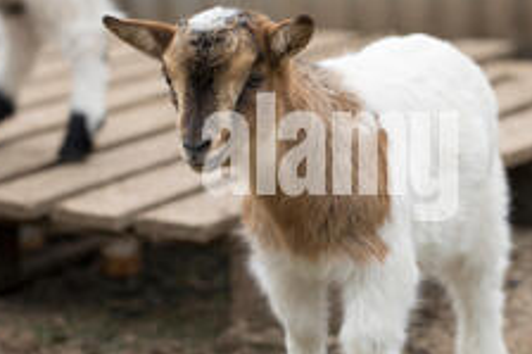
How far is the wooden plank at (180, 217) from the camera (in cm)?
487.1
